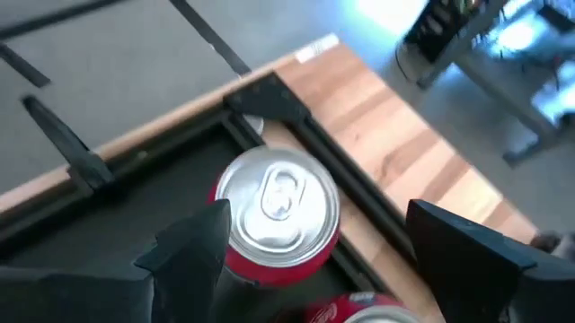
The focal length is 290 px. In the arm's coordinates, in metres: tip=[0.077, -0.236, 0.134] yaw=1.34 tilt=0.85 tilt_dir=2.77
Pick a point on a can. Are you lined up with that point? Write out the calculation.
Can: at (366, 306)
Where the gripper would land if it went straight down: (276, 267)
Gap right in the image ≈ 0.026 m
Gap up in the image ≈ -0.032 m
Image right, in the arm's axes = (cos(yaw), sin(yaw)) = (cos(1.34), sin(1.34)) = (0.229, 0.973)
Image up, in the arm's axes = (-sin(yaw), cos(yaw)) = (-0.973, 0.229)
Move = gap right × image right + gap up × image up = 0.026 × (0.229, 0.973) + (-0.032) × (-0.973, 0.229) = (0.037, 0.018) m
New position = tip + move = (0.077, -0.236) + (0.037, 0.018) = (0.114, -0.218) m
Distance to move = √(0.037² + 0.018²) = 0.041 m
Lined up (within 0.02 m)? 0.041 ≥ 0.02, so no
